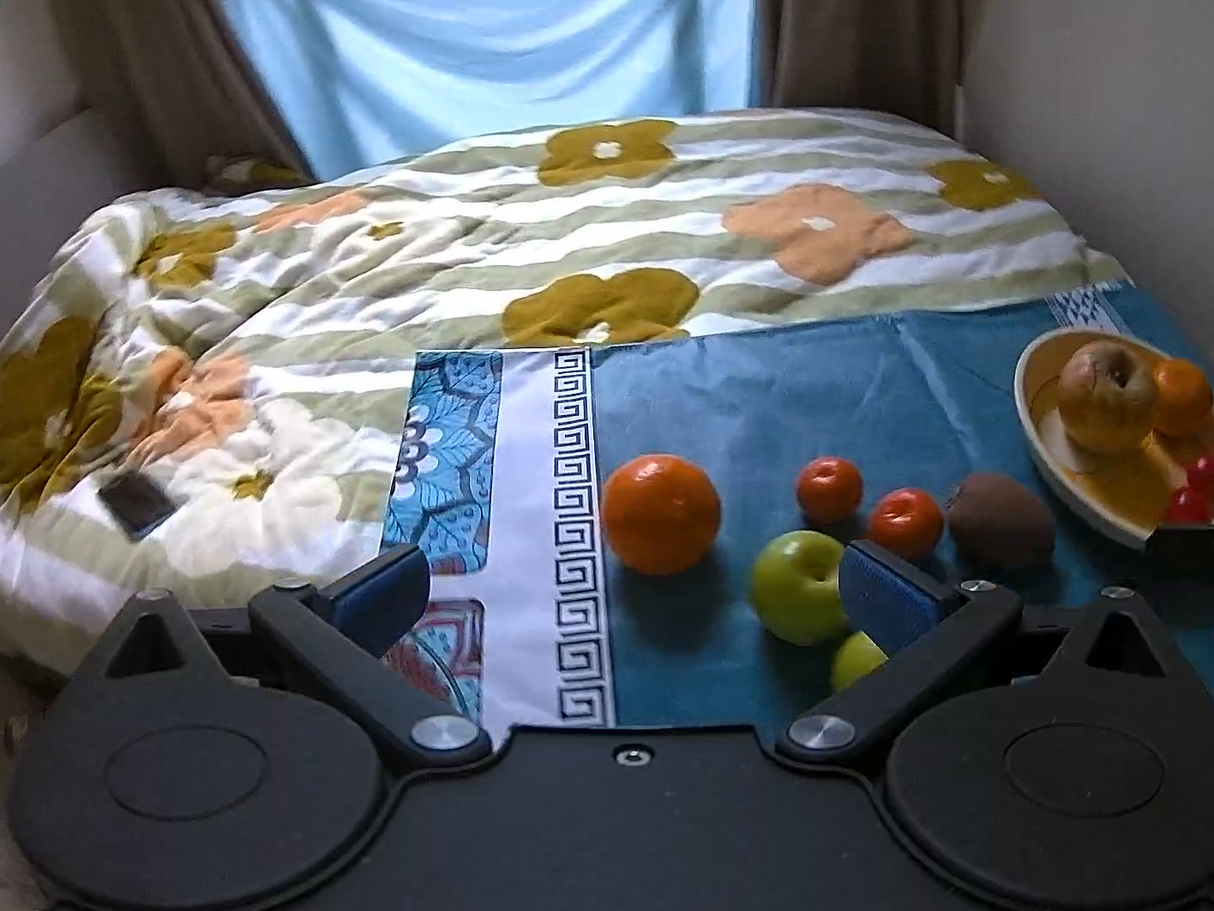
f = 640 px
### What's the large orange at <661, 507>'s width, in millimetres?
59mm

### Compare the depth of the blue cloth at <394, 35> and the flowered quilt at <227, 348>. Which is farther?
The blue cloth

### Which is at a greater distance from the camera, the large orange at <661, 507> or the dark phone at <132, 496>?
The dark phone

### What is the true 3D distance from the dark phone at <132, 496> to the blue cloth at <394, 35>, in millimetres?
1244mm

